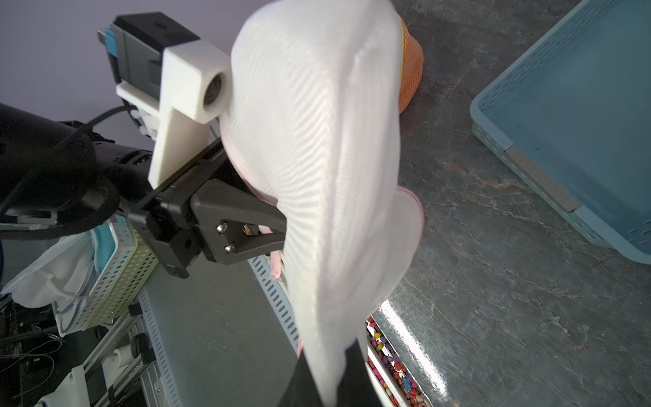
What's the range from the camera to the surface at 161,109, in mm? around 110 millimeters
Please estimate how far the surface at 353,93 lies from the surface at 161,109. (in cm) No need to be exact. around 10 centimeters
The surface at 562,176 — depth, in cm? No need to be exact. around 29 centimeters
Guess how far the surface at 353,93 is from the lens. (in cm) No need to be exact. around 6 centimeters
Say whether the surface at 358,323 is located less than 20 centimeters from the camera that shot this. yes
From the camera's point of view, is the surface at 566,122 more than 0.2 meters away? yes
